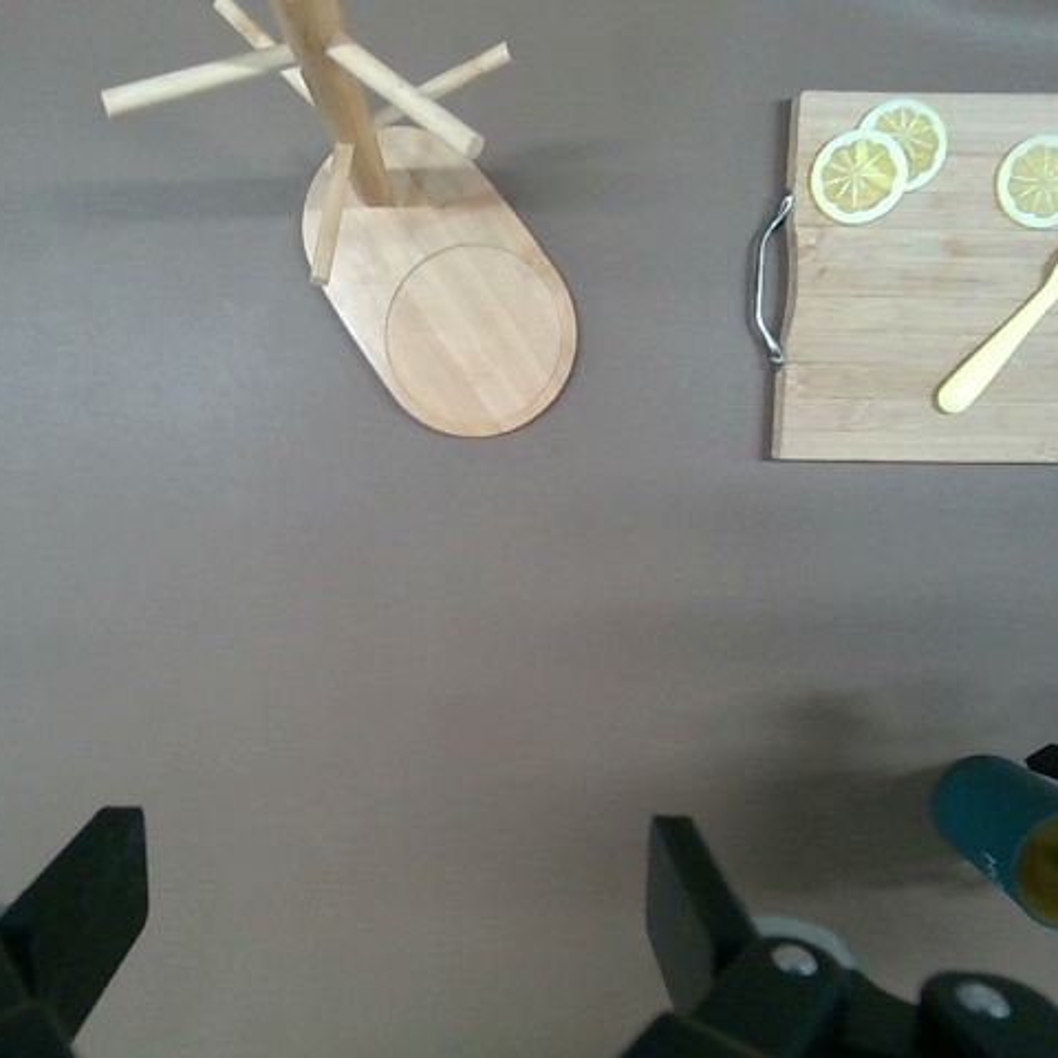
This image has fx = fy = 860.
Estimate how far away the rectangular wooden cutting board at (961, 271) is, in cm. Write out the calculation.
Real span ~ 23.8 cm
Opposite edges: (961, 95), (961, 461)
Apparent span = 461 - 95 = 366 px
Distance from the camera = focal length * real span / apparent span = 860 * 23.8 / 366 = 55.9 cm
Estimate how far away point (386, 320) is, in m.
0.575
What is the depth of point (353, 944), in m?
0.645
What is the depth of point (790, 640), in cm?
61.4
